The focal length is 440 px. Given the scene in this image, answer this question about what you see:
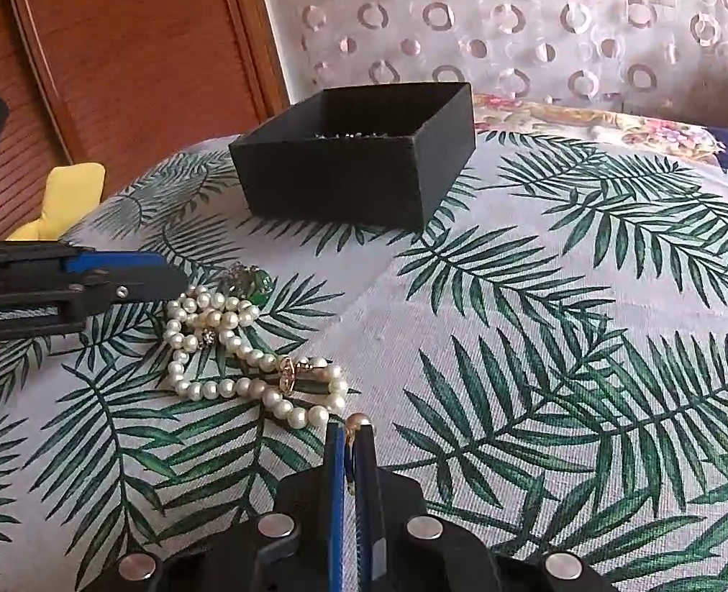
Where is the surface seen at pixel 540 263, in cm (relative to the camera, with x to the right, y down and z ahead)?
(8.9, -1.7, 21.1)

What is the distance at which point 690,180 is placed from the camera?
258mm

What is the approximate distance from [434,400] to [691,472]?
0.331 ft

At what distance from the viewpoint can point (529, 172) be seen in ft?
0.95

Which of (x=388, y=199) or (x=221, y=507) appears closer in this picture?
(x=221, y=507)

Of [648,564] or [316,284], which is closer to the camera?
[648,564]

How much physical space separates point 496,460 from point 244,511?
87 mm

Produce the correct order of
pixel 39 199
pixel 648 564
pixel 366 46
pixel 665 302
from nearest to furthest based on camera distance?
pixel 648 564 → pixel 665 302 → pixel 39 199 → pixel 366 46

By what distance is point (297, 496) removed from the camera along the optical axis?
0.09 metres

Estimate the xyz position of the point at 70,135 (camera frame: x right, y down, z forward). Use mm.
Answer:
(-647, -374, 786)

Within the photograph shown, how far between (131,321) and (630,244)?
0.29 meters

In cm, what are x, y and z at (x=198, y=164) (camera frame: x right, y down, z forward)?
(-17.8, -14.5, 44.3)

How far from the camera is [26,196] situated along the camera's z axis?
74.3cm

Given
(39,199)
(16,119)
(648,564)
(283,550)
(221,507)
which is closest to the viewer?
(283,550)

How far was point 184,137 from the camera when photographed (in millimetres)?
1115

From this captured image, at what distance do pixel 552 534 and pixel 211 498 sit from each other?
0.12 metres

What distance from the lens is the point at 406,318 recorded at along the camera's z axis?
0.20 m

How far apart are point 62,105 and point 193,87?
43.7 cm

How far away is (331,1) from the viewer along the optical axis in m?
1.89

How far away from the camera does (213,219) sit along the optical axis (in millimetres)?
319

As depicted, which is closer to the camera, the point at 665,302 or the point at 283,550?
the point at 283,550

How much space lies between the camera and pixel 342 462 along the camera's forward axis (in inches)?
3.94

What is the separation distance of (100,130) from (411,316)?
1.01m
